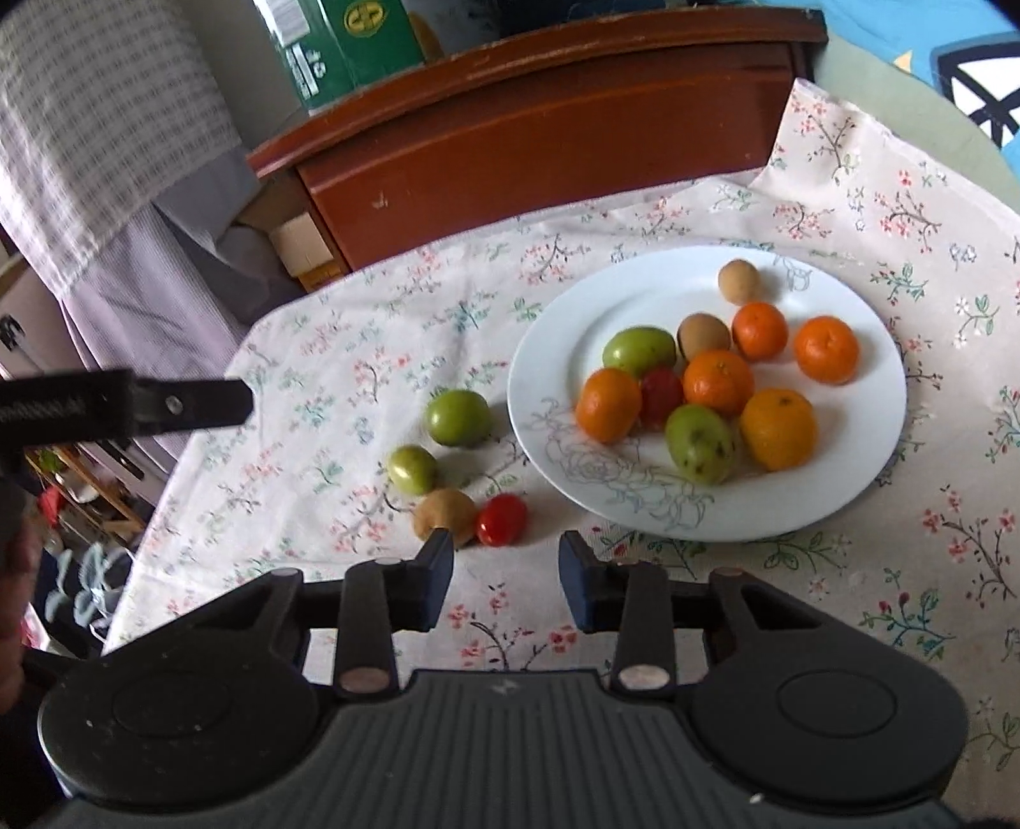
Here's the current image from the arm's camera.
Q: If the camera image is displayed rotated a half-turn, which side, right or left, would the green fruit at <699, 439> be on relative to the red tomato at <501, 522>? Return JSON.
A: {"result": "left"}
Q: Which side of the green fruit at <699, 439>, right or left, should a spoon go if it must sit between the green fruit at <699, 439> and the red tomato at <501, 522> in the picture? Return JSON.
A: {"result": "left"}
